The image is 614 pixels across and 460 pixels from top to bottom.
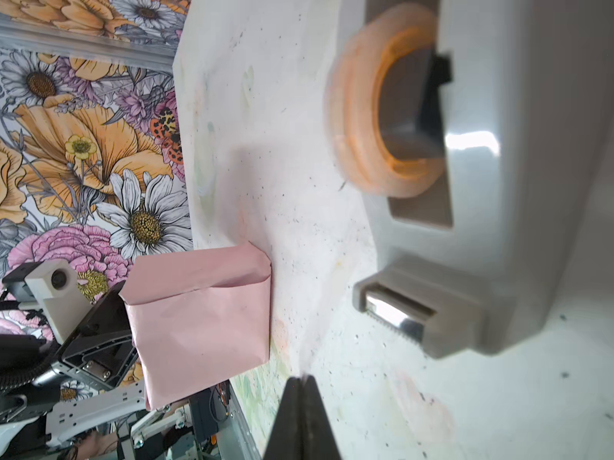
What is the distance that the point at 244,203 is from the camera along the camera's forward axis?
337mm

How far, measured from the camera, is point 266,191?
0.268 meters

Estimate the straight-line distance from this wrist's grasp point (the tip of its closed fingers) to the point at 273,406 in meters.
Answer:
0.301

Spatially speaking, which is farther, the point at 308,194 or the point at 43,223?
the point at 43,223

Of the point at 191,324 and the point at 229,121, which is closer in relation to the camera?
the point at 191,324

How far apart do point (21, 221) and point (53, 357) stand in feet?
2.042

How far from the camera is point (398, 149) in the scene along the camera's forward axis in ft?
0.223

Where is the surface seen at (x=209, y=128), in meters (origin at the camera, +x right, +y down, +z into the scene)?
(-0.169, -0.162, 0.449)

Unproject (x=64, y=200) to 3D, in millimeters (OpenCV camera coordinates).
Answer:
(-666, -75, 695)

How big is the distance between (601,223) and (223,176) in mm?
404

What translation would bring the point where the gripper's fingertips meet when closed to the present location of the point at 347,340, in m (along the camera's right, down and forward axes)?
(0.031, 0.018, 0.087)

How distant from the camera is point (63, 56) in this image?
65.6cm

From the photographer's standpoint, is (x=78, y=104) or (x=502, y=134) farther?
(x=78, y=104)

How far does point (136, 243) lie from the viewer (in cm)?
80.1

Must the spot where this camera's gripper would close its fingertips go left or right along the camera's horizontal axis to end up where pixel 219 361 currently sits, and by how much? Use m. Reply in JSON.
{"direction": "left", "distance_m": 0.096}

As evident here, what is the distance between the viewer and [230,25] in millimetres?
300

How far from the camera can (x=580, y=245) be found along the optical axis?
77 mm

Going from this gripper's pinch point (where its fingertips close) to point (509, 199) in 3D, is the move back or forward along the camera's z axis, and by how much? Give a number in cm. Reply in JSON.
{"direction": "back", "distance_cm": 3.1}

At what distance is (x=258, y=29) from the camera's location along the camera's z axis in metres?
0.242

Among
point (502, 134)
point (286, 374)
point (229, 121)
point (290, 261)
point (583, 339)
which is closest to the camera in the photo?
point (502, 134)

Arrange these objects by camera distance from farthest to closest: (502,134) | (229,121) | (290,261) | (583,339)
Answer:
1. (229,121)
2. (290,261)
3. (583,339)
4. (502,134)

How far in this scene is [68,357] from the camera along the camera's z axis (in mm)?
255

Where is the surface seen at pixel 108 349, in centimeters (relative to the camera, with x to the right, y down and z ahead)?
(-21.4, 11.9, 26.5)

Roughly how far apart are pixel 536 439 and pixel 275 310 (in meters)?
0.229

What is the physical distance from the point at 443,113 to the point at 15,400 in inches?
20.64

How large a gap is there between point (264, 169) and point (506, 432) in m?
0.245

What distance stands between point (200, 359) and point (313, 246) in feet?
0.591
